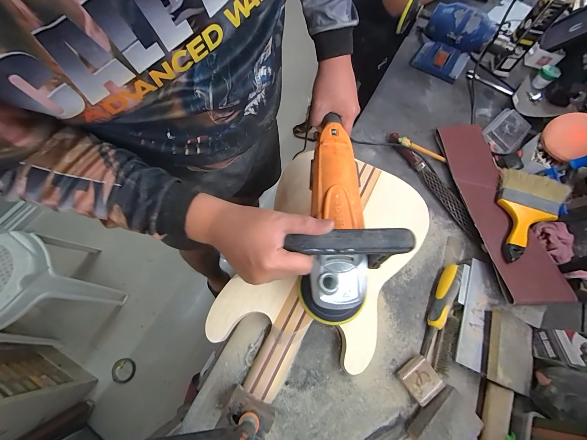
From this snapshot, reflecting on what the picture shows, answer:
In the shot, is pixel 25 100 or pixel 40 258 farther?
pixel 40 258

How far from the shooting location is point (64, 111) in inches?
7.54

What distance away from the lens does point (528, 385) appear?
0.428 m

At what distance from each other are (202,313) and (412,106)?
1.176 meters

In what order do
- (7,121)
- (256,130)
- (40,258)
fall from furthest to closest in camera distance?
(40,258)
(256,130)
(7,121)

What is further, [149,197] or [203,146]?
[203,146]

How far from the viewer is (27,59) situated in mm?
159

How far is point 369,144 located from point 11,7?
2.042 ft

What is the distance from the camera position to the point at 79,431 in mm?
908

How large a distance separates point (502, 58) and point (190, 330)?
1518mm

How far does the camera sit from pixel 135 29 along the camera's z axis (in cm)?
18.5

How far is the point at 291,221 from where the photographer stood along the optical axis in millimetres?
300

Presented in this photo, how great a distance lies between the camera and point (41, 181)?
0.874ft

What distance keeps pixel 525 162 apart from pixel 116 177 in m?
0.834

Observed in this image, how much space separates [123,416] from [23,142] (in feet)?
3.867

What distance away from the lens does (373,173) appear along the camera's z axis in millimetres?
566

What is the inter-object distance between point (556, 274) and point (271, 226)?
0.528 meters

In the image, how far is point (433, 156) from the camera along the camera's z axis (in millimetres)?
628

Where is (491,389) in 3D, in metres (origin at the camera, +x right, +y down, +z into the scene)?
(0.330, 0.282, 0.422)

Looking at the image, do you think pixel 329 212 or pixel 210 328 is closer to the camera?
pixel 329 212

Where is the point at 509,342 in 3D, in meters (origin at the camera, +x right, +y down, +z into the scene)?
(0.373, 0.212, 0.438)

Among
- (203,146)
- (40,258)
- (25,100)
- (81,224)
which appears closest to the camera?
(25,100)

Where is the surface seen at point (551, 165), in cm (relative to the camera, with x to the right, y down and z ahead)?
(59.9, -12.7, 59.0)
